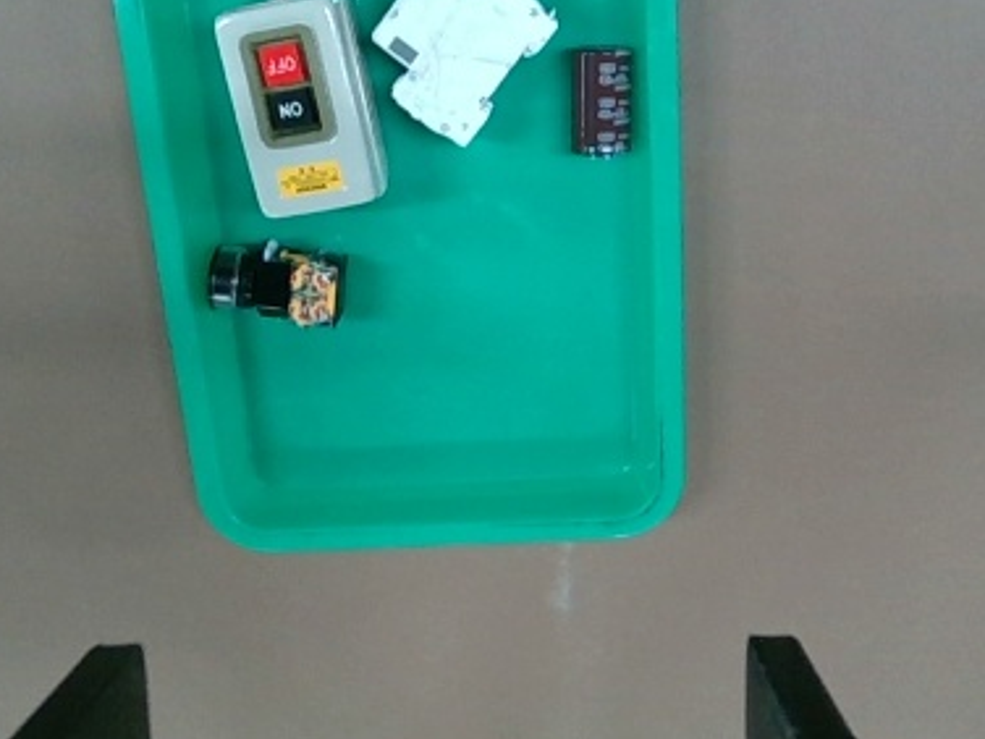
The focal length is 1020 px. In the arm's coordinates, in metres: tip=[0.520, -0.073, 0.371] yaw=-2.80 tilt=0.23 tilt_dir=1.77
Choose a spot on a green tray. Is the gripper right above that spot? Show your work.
Green tray: pixel (493, 394)
Where the gripper would land: (519, 166)
Error right in the image ≈ -0.015 m
Error up in the image ≈ -0.127 m
Image right, in the arm's axes = (cos(yaw), sin(yaw)) = (cos(-2.80), sin(-2.80)) = (-0.942, -0.335)
Image up, in the arm's axes = (-sin(yaw), cos(yaw)) = (0.335, -0.942)
Move = error right · image right + error up · image up = -0.015 · (-0.942, -0.335) + (-0.127) · (0.335, -0.942) = (-0.028, 0.125) m
Target = tip + move = (0.520, -0.073) + (-0.028, 0.125) = (0.492, 0.052) m
Distance to move = √((-0.028)² + 0.125²) = 0.128 m
Lined up (within 0.02 m)? 0.128 ≥ 0.02, so no
